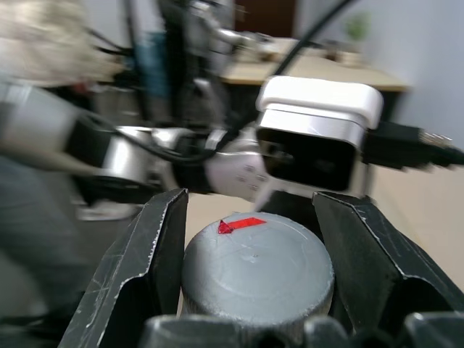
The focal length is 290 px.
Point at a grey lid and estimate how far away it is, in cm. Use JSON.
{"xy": [264, 275], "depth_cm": 8.0}
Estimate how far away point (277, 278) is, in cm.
8.0
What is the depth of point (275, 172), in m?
0.149
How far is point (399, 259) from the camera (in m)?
0.061
